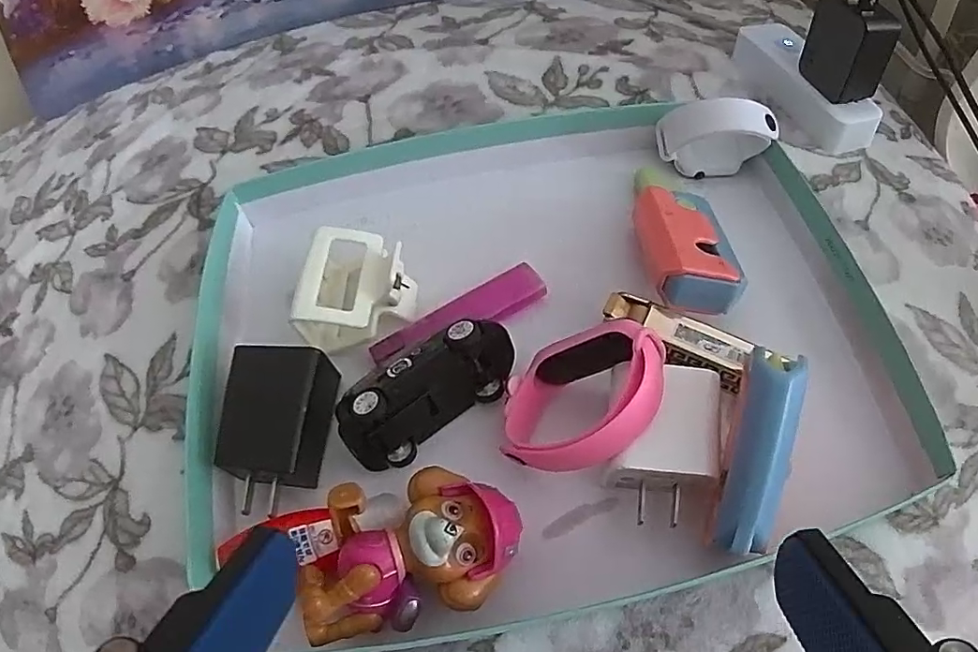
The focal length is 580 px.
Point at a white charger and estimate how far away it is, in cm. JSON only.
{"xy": [674, 456], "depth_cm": 19.3}
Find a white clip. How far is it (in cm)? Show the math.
Pixel: (351, 283)
Edges: (300, 277), (413, 313)
Apparent size = √((413 - 300)² + (313 - 277)²) = 119 px
Actual size ≈ 5.2 cm
Distance = focal length × actual size / apparent size = 580 × 5.2 / 119 = 25.3 cm
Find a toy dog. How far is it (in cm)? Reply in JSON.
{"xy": [455, 541], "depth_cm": 17.6}
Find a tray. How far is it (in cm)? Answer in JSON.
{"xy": [486, 199], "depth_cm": 29.1}
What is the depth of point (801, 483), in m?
0.21
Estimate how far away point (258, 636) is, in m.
0.09
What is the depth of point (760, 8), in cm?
41.8
